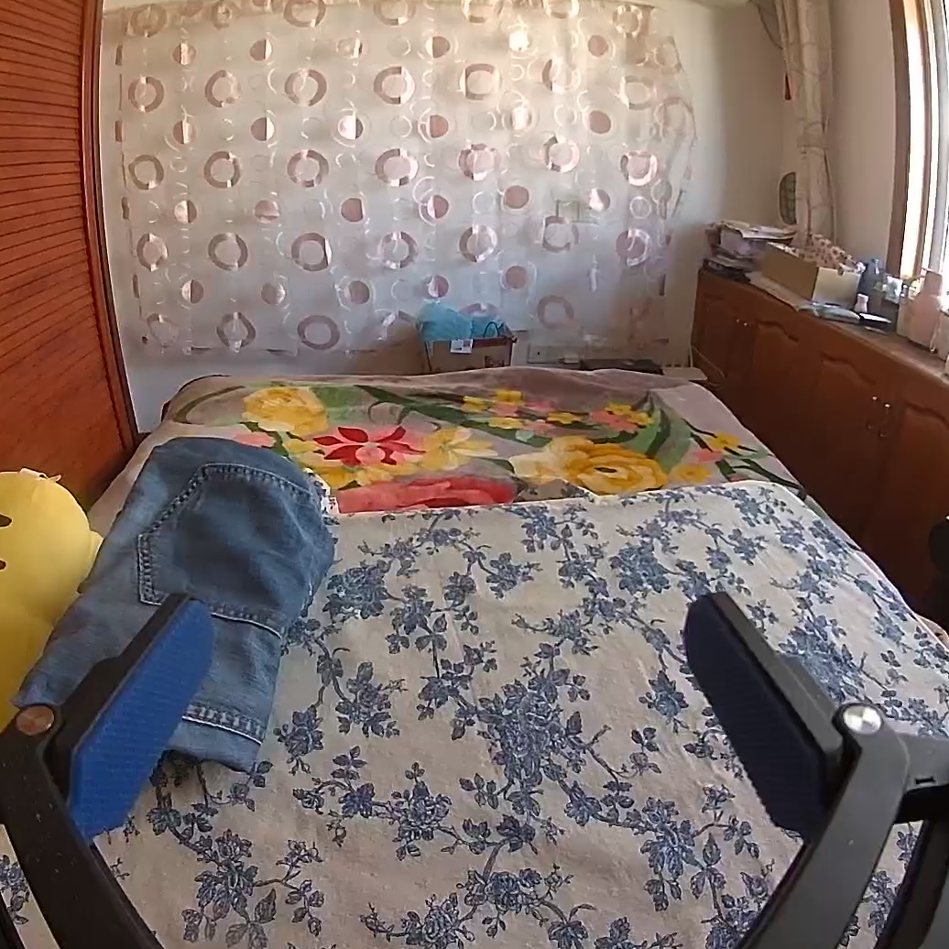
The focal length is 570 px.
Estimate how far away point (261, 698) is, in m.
0.278
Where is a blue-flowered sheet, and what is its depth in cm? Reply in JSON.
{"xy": [499, 806], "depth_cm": 25.6}
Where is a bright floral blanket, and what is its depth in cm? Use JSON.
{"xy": [509, 434], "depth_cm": 126.6}
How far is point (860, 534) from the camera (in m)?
1.328
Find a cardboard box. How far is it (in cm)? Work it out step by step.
Pixel: (479, 352)
Edge pixels: (426, 357), (513, 351)
Apparent size = √((513 − 426)² + (357 − 351)²) = 87 px
Real size ≈ 31.0 cm
Depth = focal length × real size ÷ apparent size = 570 × 31.0 ÷ 87 = 203.1 cm
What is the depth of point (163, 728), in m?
0.085
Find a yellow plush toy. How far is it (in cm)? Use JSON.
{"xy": [27, 525], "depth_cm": 55.0}
